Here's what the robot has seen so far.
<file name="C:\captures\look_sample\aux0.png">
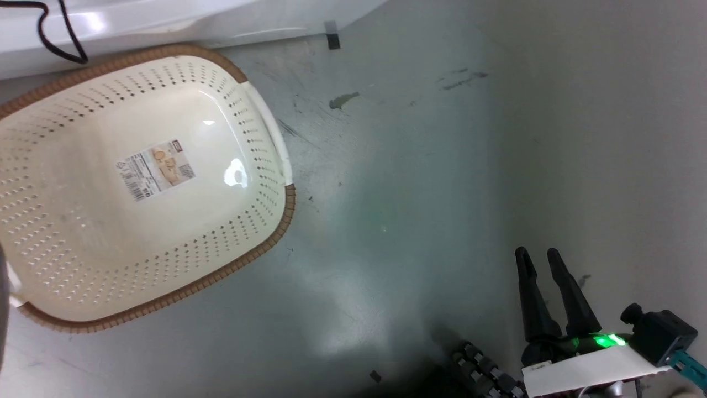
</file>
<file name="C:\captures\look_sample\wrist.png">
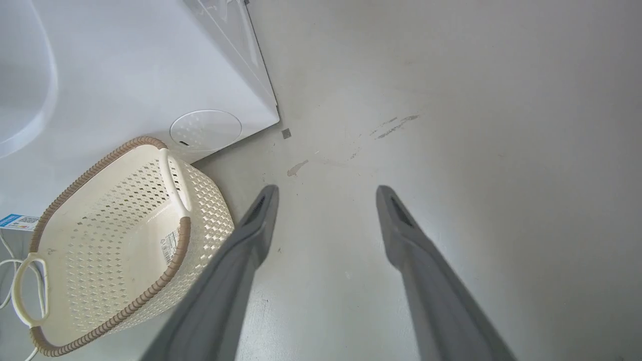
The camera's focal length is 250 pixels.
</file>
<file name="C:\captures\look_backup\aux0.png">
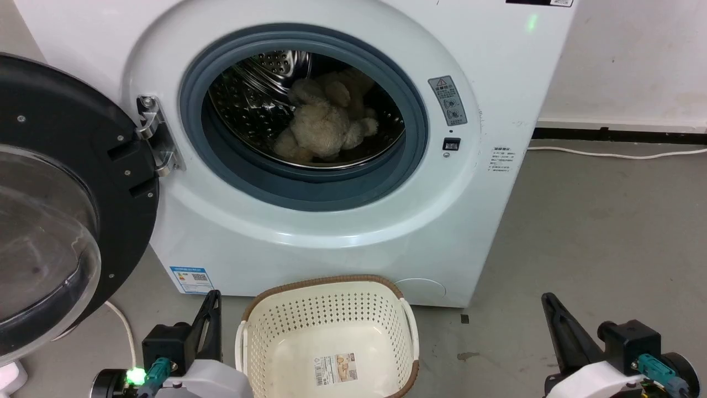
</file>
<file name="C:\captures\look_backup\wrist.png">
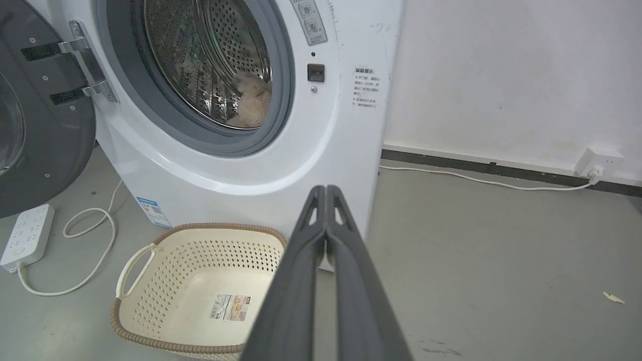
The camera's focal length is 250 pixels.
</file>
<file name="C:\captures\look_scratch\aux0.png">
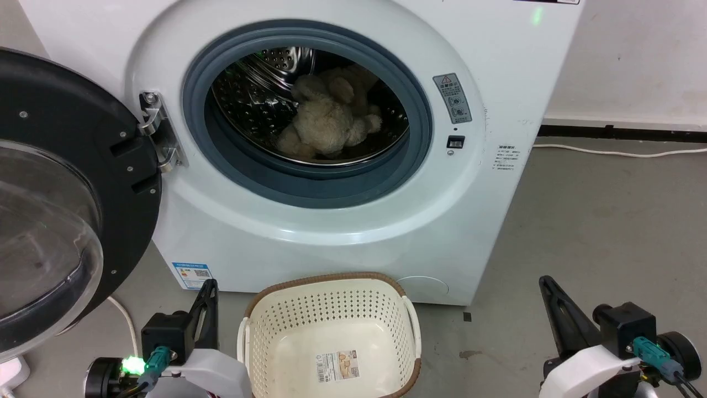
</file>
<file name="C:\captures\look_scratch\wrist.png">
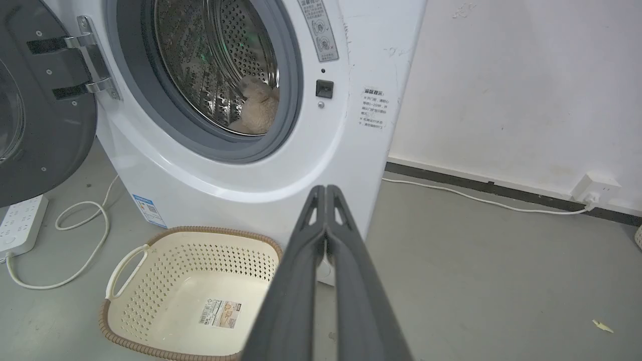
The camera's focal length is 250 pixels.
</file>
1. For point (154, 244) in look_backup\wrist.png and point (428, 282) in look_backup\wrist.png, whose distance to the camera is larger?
point (428, 282) in look_backup\wrist.png
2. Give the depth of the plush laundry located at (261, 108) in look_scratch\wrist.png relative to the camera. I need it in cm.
56.7 centimeters
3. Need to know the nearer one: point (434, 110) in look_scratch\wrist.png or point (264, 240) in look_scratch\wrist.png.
point (264, 240) in look_scratch\wrist.png
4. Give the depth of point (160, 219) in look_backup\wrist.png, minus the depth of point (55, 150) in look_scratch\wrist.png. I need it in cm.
24.2 centimeters
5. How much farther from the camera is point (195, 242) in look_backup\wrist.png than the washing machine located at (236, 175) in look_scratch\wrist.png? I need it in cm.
9.0 centimeters
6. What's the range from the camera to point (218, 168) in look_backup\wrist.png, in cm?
49.0 centimeters
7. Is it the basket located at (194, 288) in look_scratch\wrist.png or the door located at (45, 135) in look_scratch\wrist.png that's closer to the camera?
the door
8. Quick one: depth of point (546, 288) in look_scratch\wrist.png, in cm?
60.4 centimeters
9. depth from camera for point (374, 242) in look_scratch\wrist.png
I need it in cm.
71.3 centimeters
